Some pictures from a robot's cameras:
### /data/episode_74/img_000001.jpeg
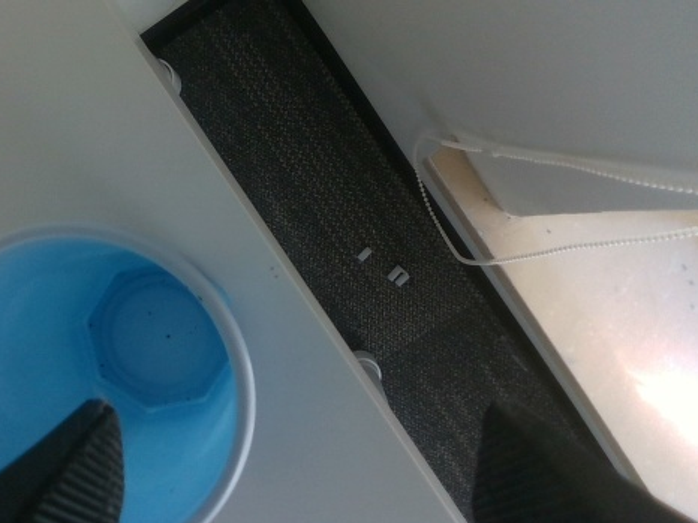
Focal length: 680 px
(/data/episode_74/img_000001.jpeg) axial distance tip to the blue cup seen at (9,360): 5.9 centimetres.
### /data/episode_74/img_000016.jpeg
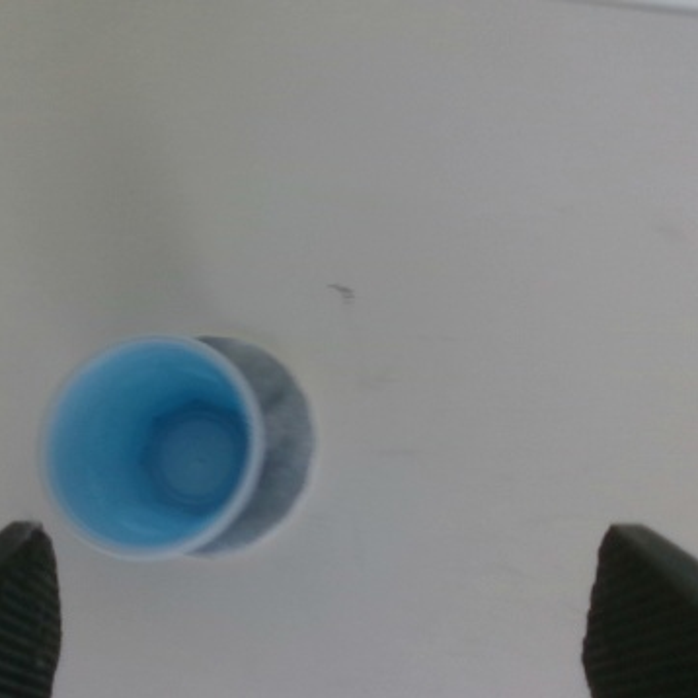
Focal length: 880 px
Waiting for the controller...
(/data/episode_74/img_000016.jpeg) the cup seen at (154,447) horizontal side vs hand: Left.
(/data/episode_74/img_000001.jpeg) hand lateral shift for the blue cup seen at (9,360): Left: 7.4 centimetres.
